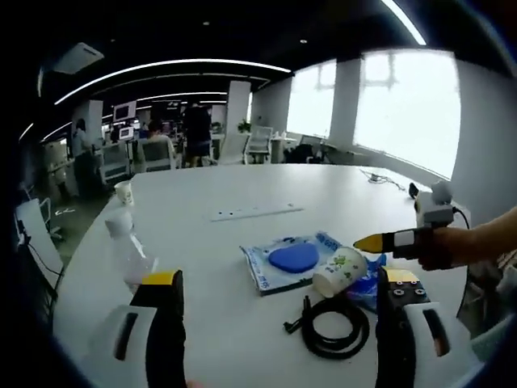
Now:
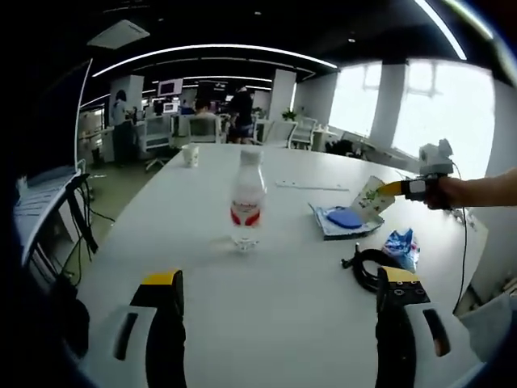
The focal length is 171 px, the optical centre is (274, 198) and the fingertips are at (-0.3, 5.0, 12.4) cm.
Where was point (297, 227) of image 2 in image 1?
[228, 280]
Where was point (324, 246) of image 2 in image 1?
[263, 303]
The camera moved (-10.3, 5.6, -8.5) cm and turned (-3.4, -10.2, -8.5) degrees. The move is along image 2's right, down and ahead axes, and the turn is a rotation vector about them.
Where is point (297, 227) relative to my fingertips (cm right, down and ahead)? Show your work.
In image 1: (228, 280)
Lens distortion: too large to triangulate
Depth: about 38.3 cm
Right of the camera = (x - centre x) * depth / focal length = (297 - 274) * 38.3 / 171 = 5.2 cm
Down from the camera = (y - centre y) * depth / focal length = (227 - 198) * 38.3 / 171 = 6.5 cm
Offset = (right, down, depth) - fingertips = (5.2, 6.5, 38.3) - (-0.3, 5.0, 12.4) = (5.5, 1.5, 25.9) cm
Between the fingers? no
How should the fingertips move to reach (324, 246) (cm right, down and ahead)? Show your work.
In image 1: (263, 303)
Lens distortion: too large to triangulate
Depth: about 33.7 cm
Right of the camera: about 10.4 cm
Down from the camera: about 9.8 cm
Offset = (right, down, depth) - fingertips = (10.4, 9.8, 33.7) - (-0.3, 5.0, 12.4) = (10.7, 4.8, 21.3) cm
Between the fingers? no
